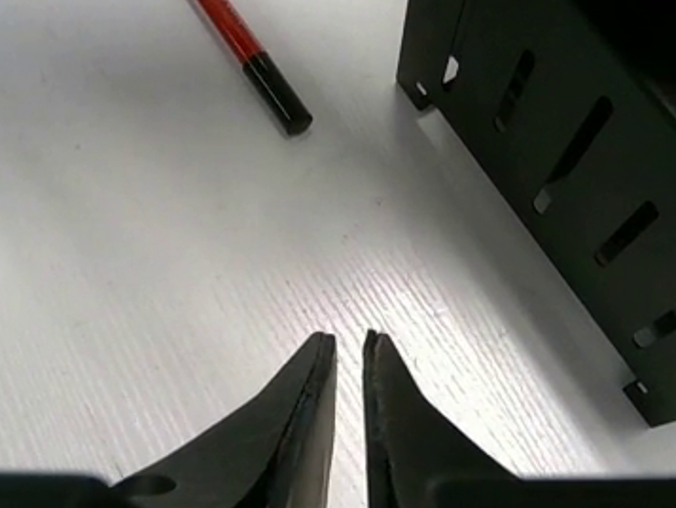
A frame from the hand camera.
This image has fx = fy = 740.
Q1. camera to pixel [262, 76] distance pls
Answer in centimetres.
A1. 33.1

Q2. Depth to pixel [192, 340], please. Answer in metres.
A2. 0.297

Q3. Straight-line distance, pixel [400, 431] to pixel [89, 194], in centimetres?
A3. 25.5

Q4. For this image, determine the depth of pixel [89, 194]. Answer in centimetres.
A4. 31.9

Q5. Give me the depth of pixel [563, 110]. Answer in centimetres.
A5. 23.4

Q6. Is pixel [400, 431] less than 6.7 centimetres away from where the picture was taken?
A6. no

